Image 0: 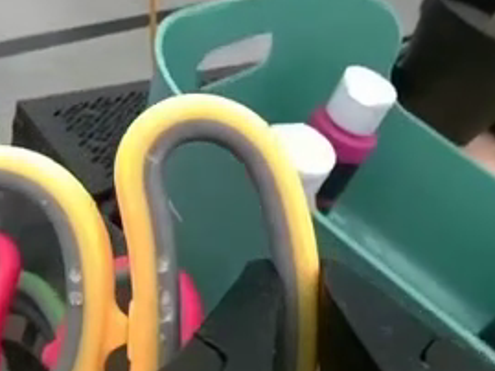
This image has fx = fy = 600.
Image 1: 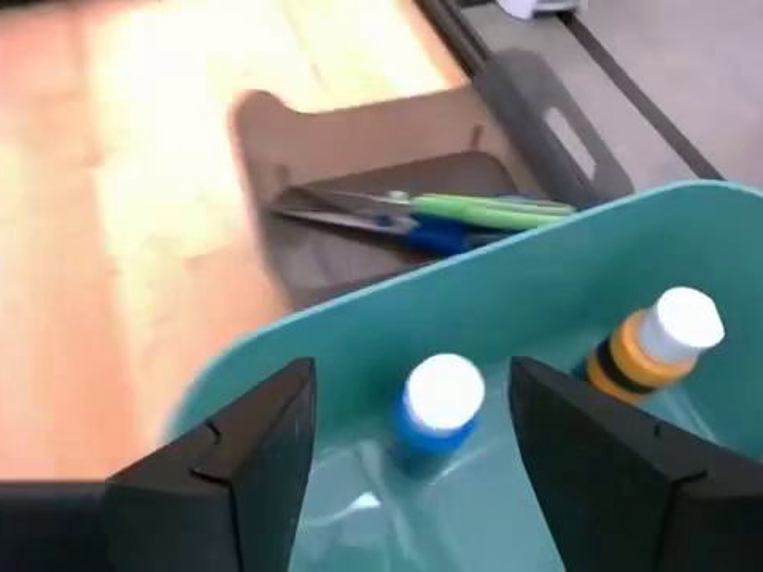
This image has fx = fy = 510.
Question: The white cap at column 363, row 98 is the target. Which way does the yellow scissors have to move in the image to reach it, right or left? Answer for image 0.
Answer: right

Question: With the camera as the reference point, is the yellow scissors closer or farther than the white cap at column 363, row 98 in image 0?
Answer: closer

